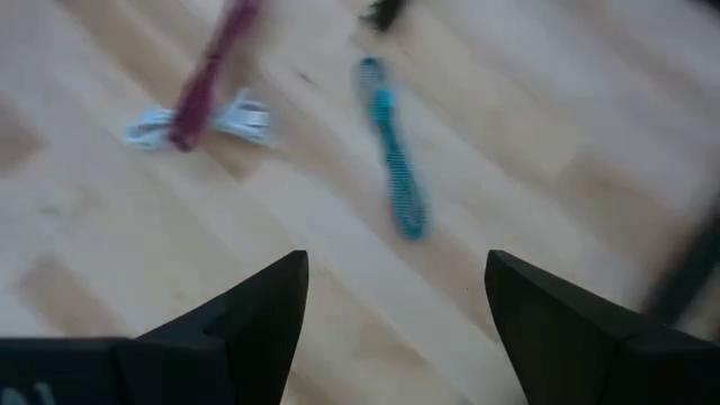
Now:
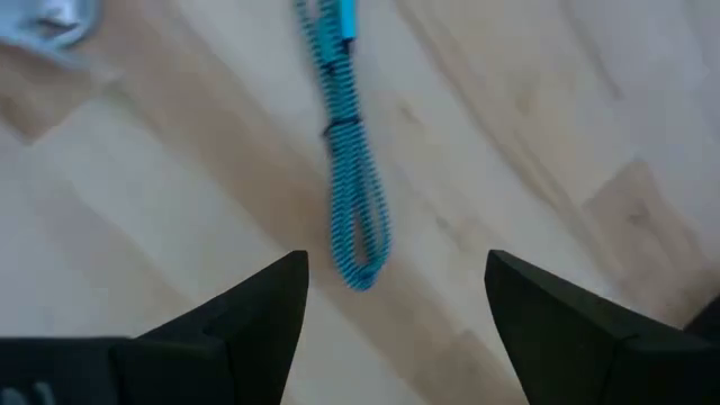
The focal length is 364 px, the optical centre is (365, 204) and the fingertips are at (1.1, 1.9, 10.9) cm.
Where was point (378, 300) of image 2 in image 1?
[428, 252]
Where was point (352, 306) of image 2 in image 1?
[409, 254]
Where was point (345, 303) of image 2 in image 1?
[404, 251]
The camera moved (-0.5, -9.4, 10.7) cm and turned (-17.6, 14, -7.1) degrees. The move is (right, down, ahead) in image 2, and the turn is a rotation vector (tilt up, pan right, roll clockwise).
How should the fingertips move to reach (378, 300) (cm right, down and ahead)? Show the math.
Match in image 1: (428, 252)
Lens distortion: small
Corrected for the turn = (428, 252) rotated by (17.6, -14, 7.1) degrees = (339, 141)
Disparity in y = 141 − 300 = -159 px
Pixels from centre = 141 − 204 = -63 px
Depth = (focal length × move down − pixels from centre × move ahead) / disparity = (364 × (-9.4) − (-63) × 10.7) / (-159) = (-3421.6 − (-674.1)) / (-159) = -2747.5 / (-159) = 17.3 cm
Right of the camera = (x − centre x) × depth / focal length = (378 − 365) × 17.3 / 364 = 0.6 cm
Down from the camera = (y − centre y) × depth / focal length = (300 − 204) × 17.3 / 364 = 4.6 cm
Offset = (right, down, depth) − fingertips = (0.6, 4.6, 17.3) − (1.1, 1.9, 10.9) = (-0.5, 2.7, 6.4) cm
Would closing now pinch that exact spot? no
